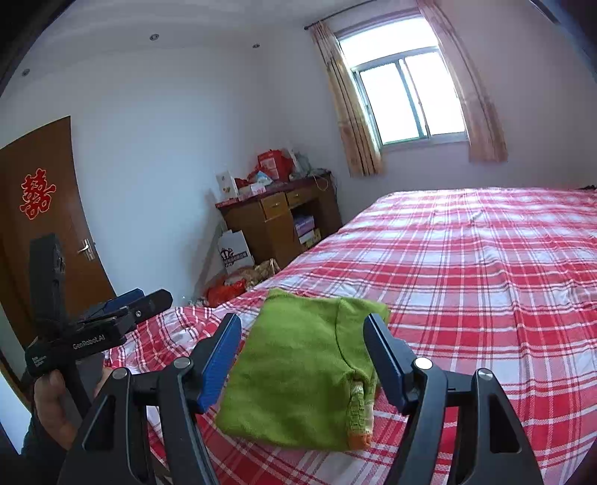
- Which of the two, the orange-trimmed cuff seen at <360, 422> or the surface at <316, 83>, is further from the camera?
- I'd go with the surface at <316, 83>.
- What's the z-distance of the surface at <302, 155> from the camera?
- Approximately 248.6 cm.
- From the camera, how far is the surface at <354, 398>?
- Roughly 20.7 cm from the viewpoint.
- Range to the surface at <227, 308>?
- About 56.8 cm from the camera.
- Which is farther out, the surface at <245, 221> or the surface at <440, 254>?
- It would be the surface at <245, 221>.
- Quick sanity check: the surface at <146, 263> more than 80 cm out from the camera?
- Yes.
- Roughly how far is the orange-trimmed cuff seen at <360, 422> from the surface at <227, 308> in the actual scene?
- Straight line: 46.4 cm.
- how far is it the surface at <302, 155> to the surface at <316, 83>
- It's about 90.0 cm.
